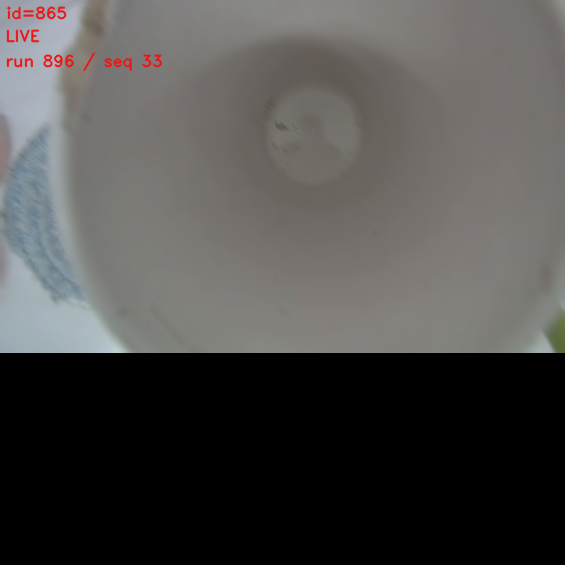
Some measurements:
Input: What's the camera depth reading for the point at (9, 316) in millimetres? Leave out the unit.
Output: 168
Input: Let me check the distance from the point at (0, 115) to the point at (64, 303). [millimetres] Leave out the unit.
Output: 103
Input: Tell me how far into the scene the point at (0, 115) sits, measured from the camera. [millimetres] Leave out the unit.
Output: 156
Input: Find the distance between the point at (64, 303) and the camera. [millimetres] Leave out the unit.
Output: 166
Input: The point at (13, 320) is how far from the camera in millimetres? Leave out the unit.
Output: 168
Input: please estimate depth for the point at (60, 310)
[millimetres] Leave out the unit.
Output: 166
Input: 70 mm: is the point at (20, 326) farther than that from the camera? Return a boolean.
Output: true
